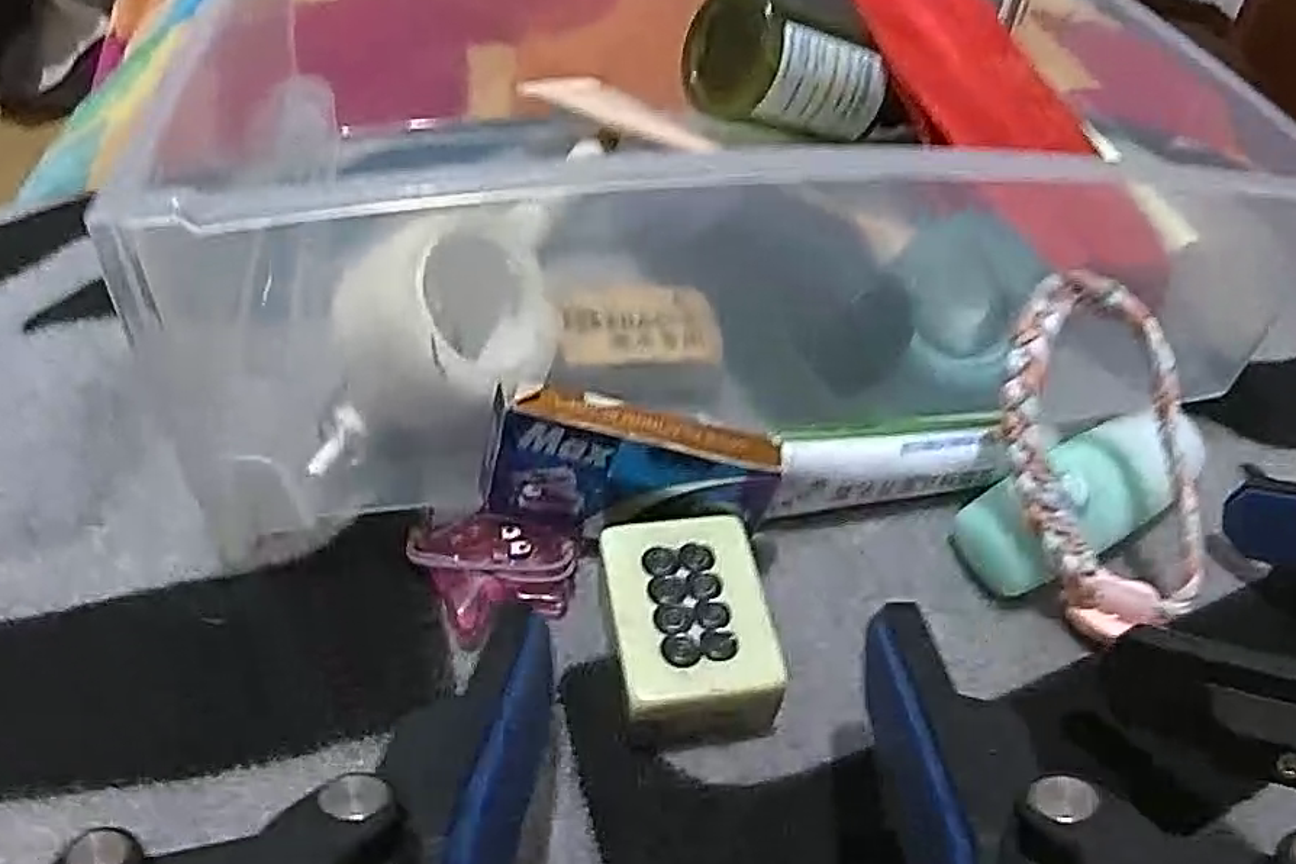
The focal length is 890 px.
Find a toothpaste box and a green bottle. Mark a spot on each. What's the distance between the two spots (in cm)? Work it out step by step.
Toothpaste box: at (570, 458), depth ≈ 14.4 cm
Green bottle: at (756, 67), depth ≈ 23.0 cm
Offset in the image plane ≈ 10.6 cm
Depth offset = 23.0 - 14.4 = 8.6 cm
Distance = sqrt(offset in the image plane^2 + depth offset^2) = sqrt(10.6^2 + 8.6^2) = 13.6 cm
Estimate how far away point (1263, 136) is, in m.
0.197
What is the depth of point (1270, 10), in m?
1.878
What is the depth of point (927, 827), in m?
0.083
